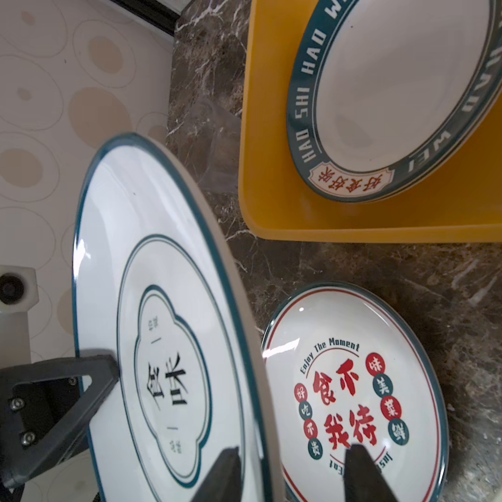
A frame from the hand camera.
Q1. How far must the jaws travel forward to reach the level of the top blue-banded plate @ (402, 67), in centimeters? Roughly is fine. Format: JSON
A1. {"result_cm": 23}

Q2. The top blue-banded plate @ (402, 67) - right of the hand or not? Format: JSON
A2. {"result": true}

